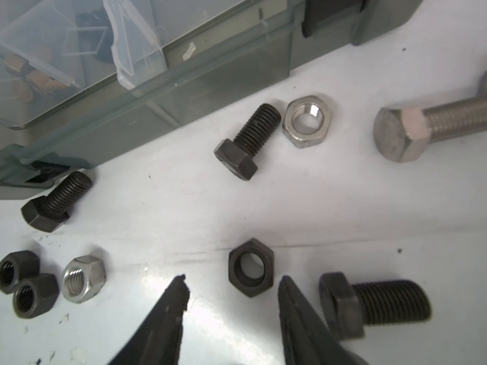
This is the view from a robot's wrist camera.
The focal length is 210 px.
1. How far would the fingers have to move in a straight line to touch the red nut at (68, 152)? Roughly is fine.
not in view
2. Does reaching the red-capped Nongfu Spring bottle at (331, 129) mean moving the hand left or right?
no red-capped Nongfu Spring bottle in this image
3. How far left/right must the TCP travel to sit in line with the silver hex-head screw at (423, 124)? Roughly is fine.
right 8 cm
